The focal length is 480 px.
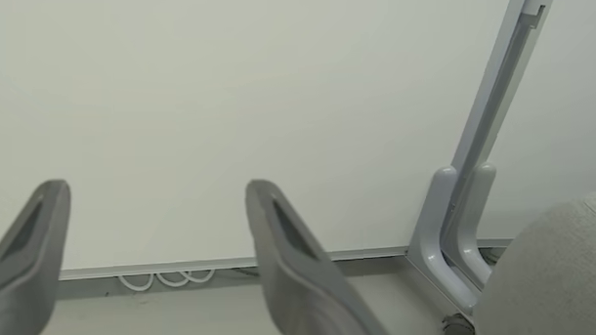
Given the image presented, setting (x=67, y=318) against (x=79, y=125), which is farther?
(x=67, y=318)

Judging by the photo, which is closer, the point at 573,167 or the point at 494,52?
the point at 494,52

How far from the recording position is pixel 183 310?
784 millimetres

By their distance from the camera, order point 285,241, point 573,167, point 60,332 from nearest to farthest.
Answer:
point 285,241 → point 60,332 → point 573,167

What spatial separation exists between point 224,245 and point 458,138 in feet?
1.355

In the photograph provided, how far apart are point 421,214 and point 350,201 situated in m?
0.147

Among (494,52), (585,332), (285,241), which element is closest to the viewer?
(285,241)

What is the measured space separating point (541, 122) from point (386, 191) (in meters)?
0.285

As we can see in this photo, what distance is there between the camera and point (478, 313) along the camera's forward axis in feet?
2.360

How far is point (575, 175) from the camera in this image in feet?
3.321

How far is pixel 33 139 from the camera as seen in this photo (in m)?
0.571

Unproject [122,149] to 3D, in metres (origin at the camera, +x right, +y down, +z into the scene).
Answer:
(-0.238, -0.025, 0.628)

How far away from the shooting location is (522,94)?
86.5 centimetres

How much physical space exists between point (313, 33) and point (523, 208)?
1.896 feet

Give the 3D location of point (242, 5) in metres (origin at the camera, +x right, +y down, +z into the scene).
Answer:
(-0.069, -0.204, 0.602)

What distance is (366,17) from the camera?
679 millimetres

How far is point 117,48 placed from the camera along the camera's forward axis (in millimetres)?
562

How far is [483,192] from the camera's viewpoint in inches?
36.89

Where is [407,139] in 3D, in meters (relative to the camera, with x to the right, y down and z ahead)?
(0.163, -0.045, 0.812)

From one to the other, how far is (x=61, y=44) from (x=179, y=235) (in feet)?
1.126

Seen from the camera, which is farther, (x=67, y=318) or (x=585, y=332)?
(x=67, y=318)

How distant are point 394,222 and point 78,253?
1.751 feet

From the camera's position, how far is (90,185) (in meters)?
0.635
